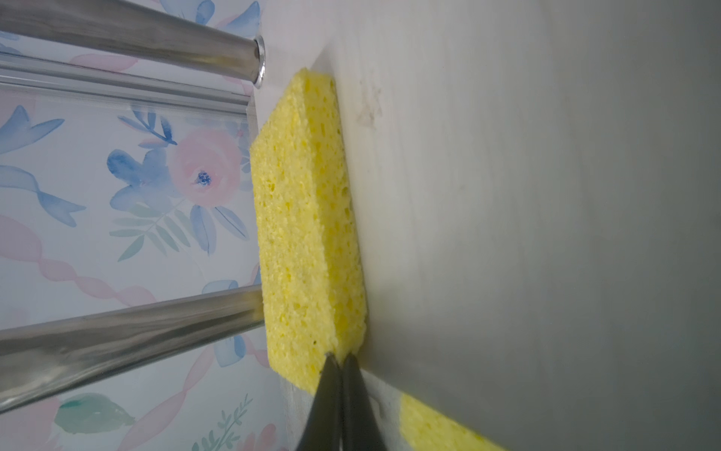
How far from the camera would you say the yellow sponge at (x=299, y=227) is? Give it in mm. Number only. 104
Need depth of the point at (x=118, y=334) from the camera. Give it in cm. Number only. 12
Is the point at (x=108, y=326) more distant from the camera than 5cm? Yes.
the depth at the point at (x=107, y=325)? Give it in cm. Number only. 12
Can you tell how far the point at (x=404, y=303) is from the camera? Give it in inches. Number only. 3
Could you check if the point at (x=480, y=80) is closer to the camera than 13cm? Yes.
